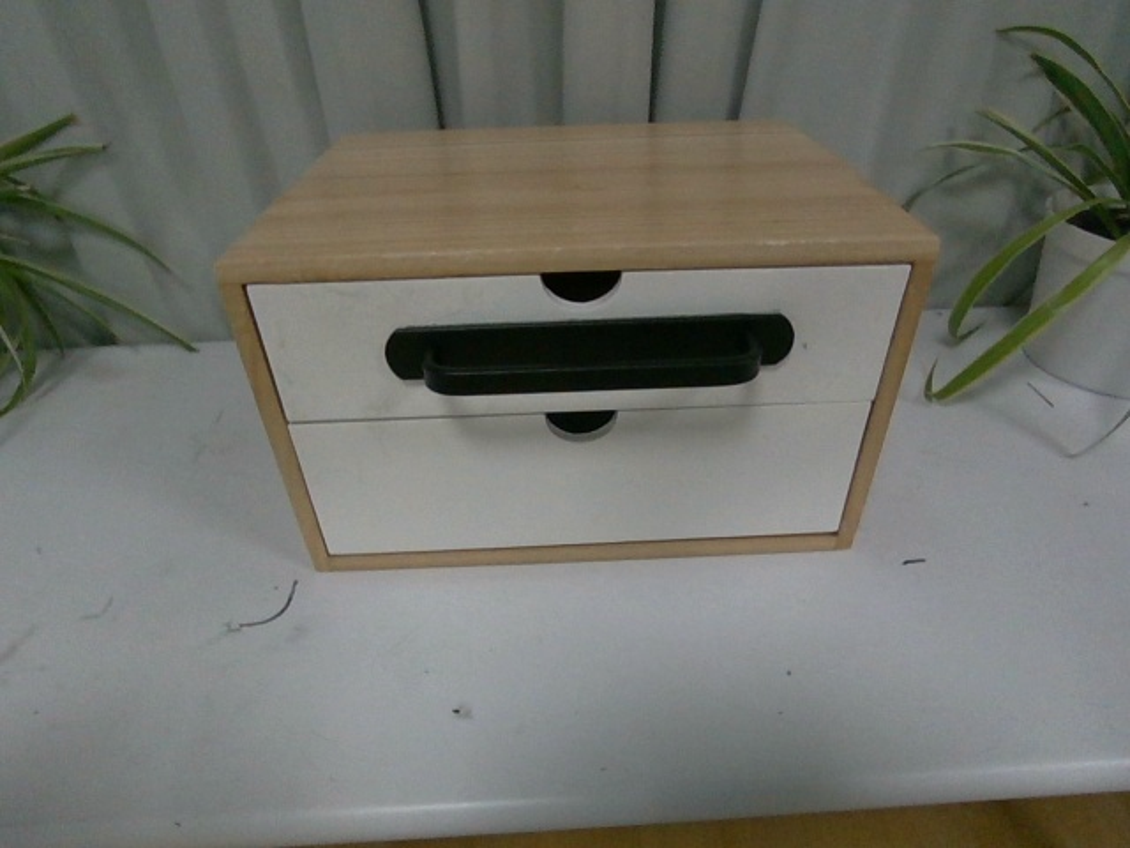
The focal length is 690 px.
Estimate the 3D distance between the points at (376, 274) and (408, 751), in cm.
24.9
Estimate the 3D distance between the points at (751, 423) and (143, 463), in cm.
47.0
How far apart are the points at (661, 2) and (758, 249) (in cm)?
30.8
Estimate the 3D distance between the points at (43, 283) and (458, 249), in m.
0.537
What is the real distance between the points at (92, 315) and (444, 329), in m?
0.502
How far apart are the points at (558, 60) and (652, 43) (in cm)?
7.7
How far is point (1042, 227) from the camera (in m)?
0.561
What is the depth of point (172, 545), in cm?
49.5
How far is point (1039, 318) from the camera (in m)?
0.522
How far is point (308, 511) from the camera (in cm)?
41.1
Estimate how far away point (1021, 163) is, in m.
0.580
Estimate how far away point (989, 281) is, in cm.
58.8
